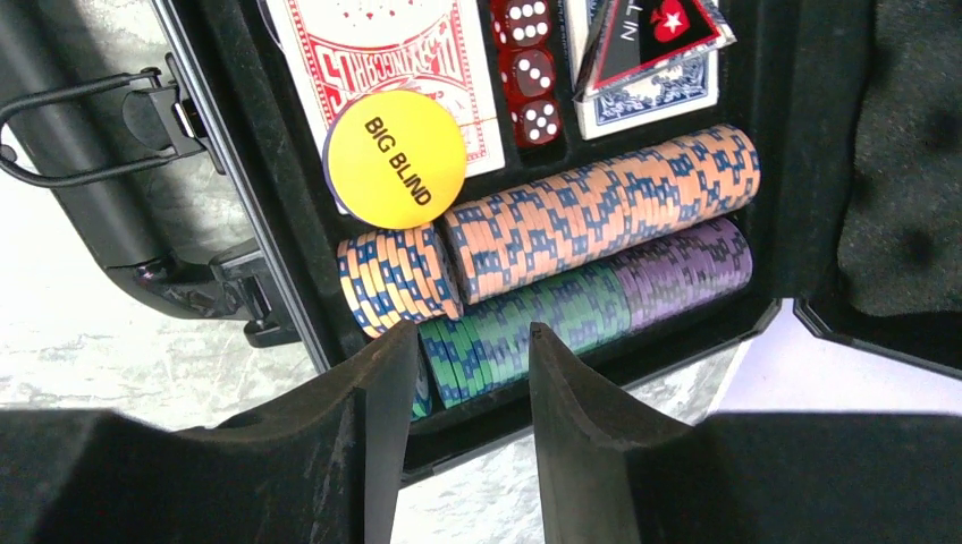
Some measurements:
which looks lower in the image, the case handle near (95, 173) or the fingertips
the fingertips
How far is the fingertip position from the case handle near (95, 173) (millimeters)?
approximately 125 millimeters
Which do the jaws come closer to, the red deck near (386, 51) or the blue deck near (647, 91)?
the red deck
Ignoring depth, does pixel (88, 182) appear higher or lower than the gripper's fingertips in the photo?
higher
